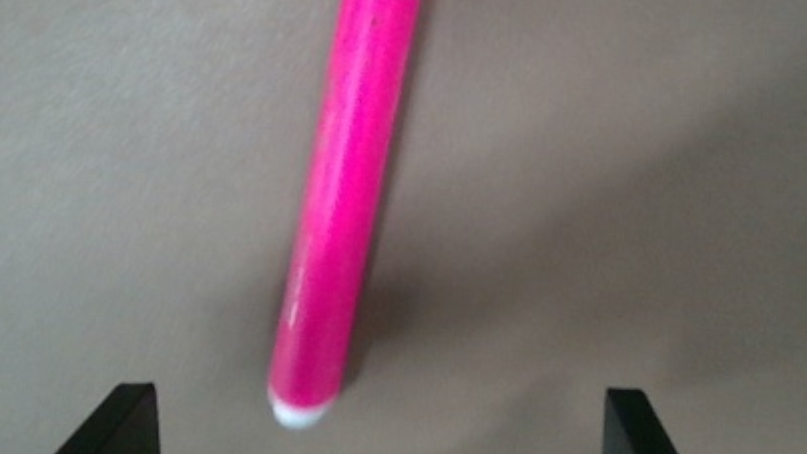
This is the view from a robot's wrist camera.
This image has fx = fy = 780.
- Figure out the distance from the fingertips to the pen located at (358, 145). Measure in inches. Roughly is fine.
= 2
